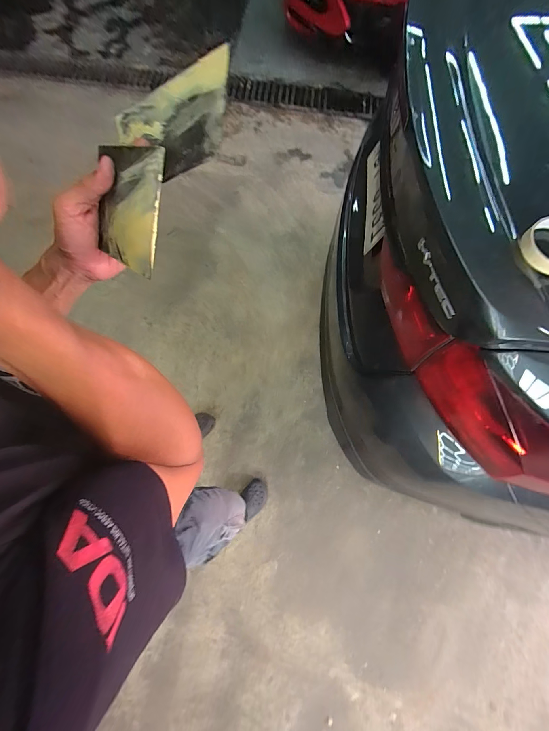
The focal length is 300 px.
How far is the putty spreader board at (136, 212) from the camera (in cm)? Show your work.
Opposite edges: (142, 146), (140, 275)
True span ≈ 13.6 cm
Span in pixels = √((142 − 140)² + (275 − 146)²) = 129 px
Distance from the camera = focal length × true span / span in pixels = 300 × 13.6 / 129 = 31.6 cm
